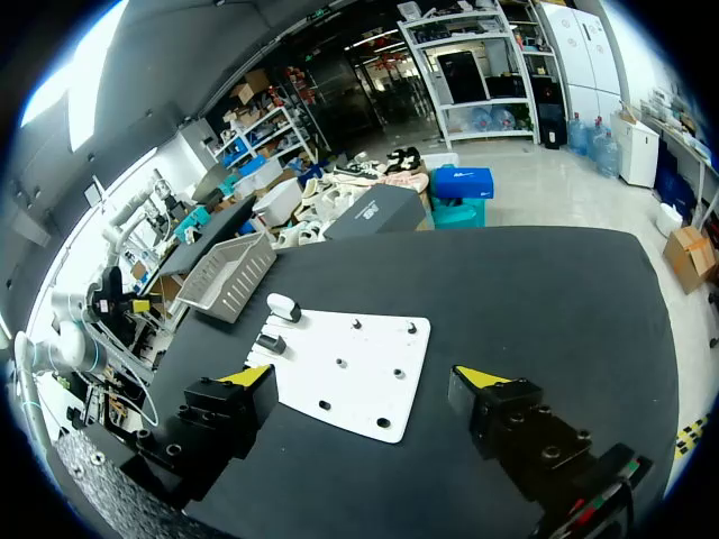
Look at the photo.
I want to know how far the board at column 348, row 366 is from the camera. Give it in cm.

29.3

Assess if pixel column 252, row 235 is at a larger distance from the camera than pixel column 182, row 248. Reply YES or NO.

NO

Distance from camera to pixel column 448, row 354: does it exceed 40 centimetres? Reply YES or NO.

NO

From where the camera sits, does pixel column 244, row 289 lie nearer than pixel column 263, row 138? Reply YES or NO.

YES

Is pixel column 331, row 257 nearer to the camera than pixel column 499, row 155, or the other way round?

pixel column 331, row 257

